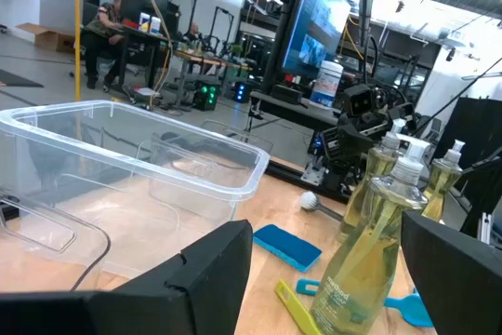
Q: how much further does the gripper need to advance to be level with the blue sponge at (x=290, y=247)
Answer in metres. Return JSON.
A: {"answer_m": 0.318}
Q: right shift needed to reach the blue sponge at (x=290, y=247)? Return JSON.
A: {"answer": false}
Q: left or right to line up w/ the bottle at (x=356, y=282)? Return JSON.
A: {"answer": "right"}
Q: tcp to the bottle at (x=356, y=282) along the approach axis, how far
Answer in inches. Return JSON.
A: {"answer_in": 6.4}
